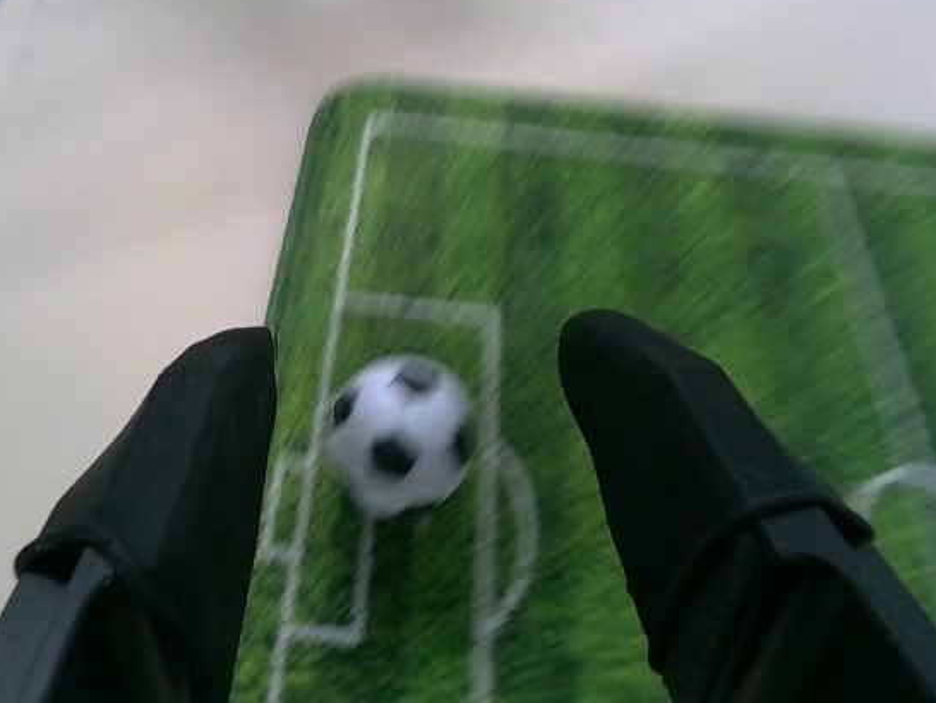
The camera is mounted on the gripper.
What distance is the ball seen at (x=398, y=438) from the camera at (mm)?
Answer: about 97 millimetres
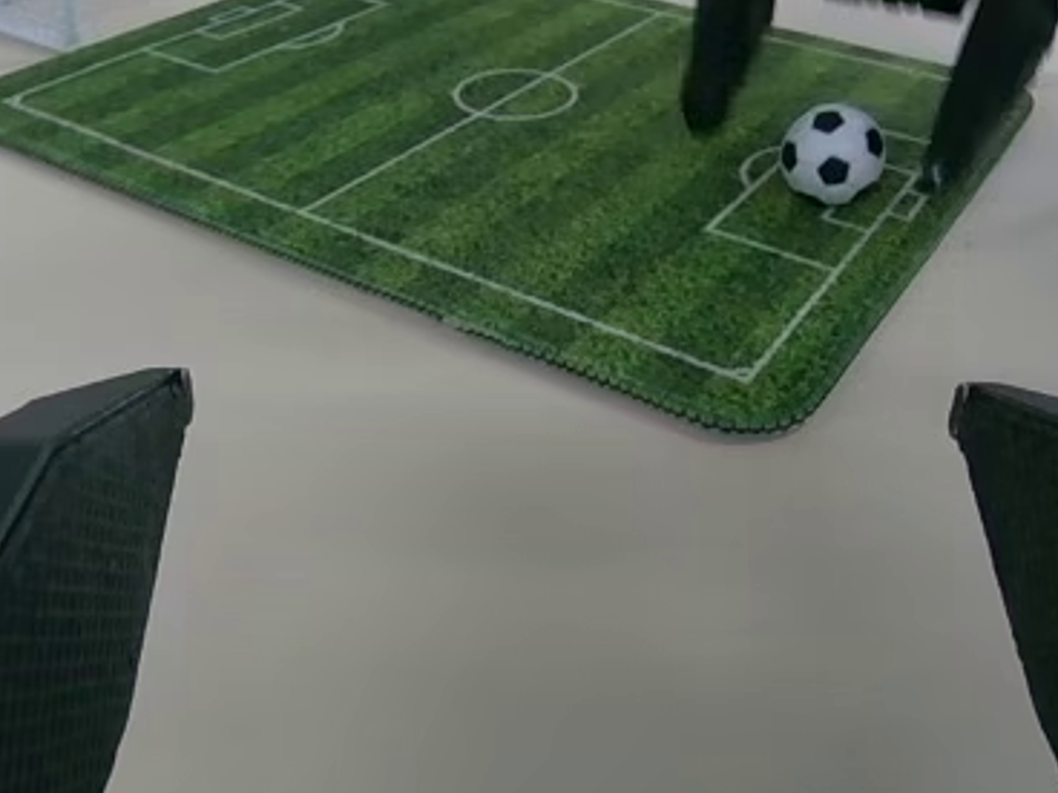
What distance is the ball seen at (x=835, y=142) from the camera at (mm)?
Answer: about 248 millimetres
